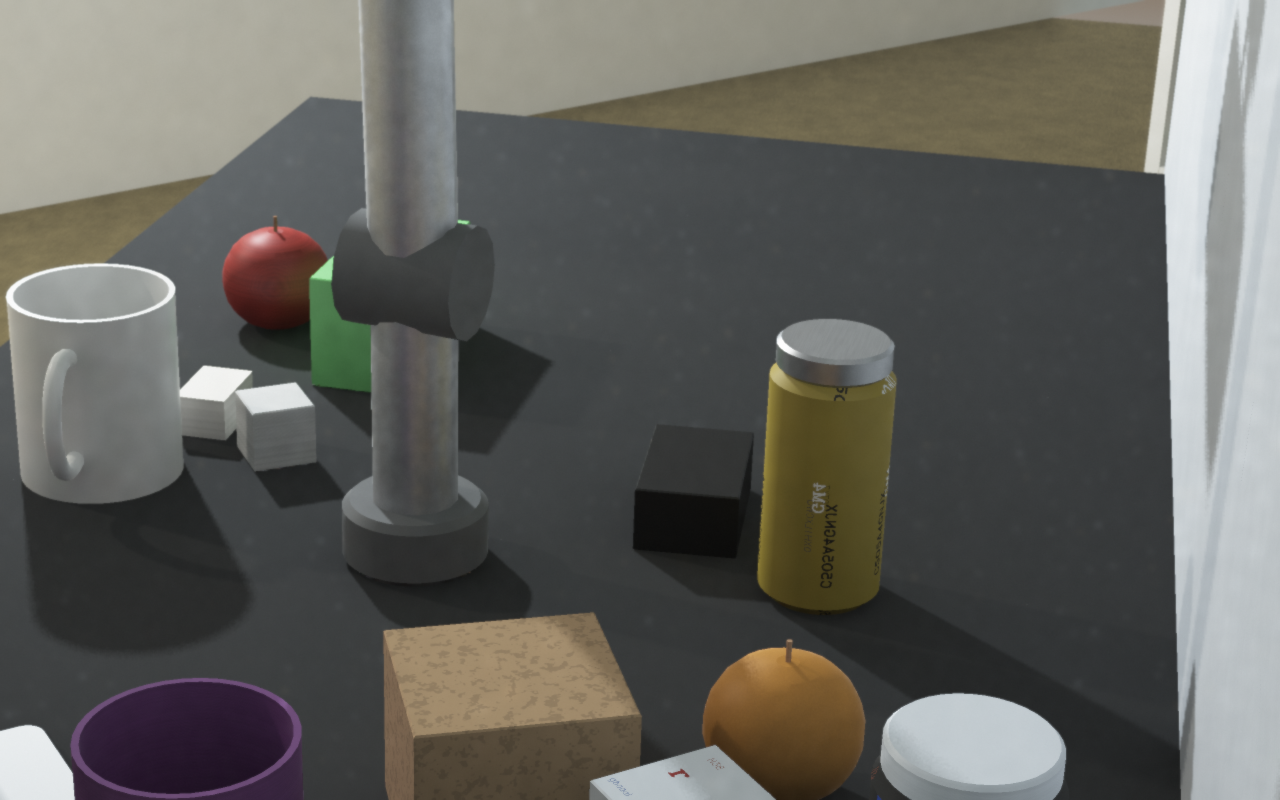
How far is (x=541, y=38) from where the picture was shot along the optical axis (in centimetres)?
445.9

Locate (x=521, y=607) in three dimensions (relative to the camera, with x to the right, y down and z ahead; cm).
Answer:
(-6.0, 10.6, 117.6)

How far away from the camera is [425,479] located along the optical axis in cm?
118.4

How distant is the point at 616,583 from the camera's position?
3.949 feet

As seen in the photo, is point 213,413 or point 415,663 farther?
point 213,413

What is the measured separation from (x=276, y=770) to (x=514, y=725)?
9.8cm

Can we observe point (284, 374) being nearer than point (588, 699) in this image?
No

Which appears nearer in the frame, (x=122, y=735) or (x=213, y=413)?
(x=122, y=735)

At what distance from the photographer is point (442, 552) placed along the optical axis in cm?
118.5

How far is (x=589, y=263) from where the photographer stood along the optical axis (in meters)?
1.650

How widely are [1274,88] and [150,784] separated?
21.50 inches

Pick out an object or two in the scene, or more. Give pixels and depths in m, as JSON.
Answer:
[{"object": "box", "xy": [505, 710], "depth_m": 0.931}, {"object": "jar", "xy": [826, 466], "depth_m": 1.140}]

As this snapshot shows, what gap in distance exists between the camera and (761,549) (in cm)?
118.7

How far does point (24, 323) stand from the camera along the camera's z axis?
1238mm

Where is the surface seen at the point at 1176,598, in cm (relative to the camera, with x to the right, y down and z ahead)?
(28.0, 10.4, 120.5)

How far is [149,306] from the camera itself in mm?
1308

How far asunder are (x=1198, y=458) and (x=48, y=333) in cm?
60.4

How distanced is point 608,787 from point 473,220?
2.914ft
